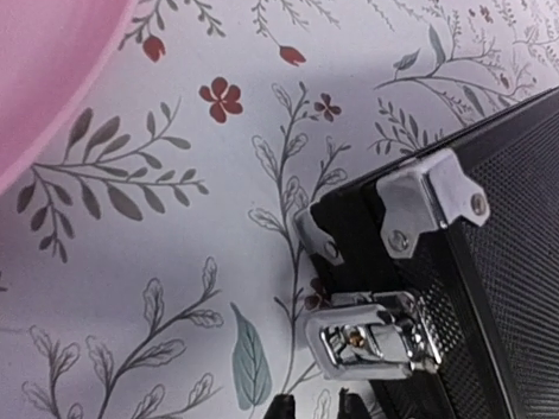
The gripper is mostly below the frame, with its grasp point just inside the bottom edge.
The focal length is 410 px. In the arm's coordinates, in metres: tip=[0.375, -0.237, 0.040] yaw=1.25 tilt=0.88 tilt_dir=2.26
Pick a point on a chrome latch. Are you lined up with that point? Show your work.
Chrome latch: pixel (374, 335)
Where the gripper would land if it went straight down: (259, 387)
Gap right in the picture ≈ 0.020 m
Gap up in the picture ≈ 0.018 m
Picture right, in the arm's axes = (cos(yaw), sin(yaw)) = (cos(1.25), sin(1.25)) = (0.315, 0.949)
Picture up, in the arm's axes = (-sin(yaw), cos(yaw)) = (-0.949, 0.315)
Move = gap right * picture right + gap up * picture up = 0.020 * (0.315, 0.949) + 0.018 * (-0.949, 0.315) = (-0.011, 0.025) m
Goal = tip + move = (0.375, -0.237) + (-0.011, 0.025) = (0.364, -0.212) m
Distance to move = sqrt((-0.011)^2 + 0.025^2) = 0.027 m
Lined up (within 0.02 m)? 0.027 >= 0.02, so no
